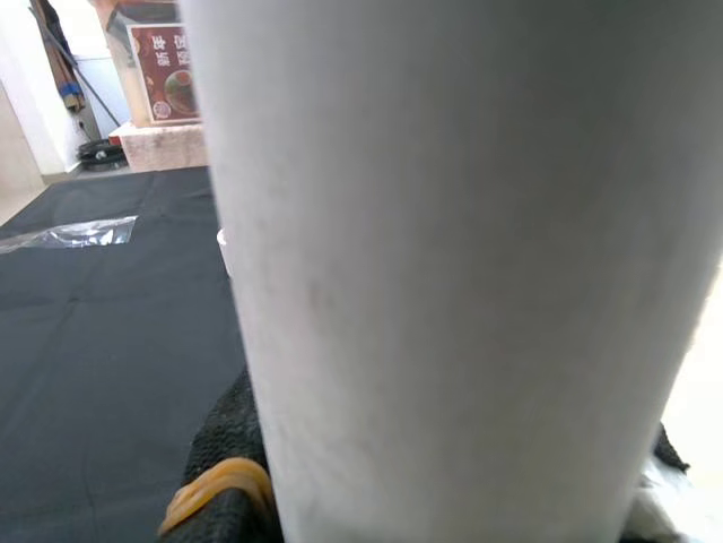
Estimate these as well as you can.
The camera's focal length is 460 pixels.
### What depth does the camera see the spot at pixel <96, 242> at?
Somewhere near 505 millimeters.

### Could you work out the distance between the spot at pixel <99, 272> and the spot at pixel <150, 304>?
Straight line: 99 millimeters.

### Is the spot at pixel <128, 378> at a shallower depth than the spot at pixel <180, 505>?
no

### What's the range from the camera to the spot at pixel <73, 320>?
It's roughly 376 millimeters from the lens.

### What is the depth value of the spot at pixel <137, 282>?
The camera is 422 millimeters from the spot at pixel <137, 282>.

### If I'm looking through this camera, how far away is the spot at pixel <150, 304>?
389 millimeters from the camera.

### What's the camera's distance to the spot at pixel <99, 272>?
Roughly 445 millimeters from the viewpoint.

